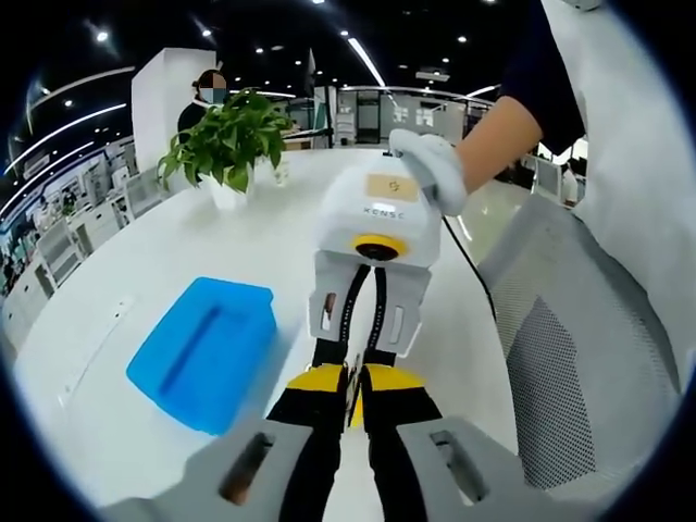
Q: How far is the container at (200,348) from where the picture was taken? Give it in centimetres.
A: Approximately 21.7 cm
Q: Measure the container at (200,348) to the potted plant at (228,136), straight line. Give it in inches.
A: Approximately 17.4 in
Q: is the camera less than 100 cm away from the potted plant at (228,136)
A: Yes
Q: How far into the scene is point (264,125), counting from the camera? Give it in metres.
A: Approximately 0.474 m
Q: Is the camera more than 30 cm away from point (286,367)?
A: No
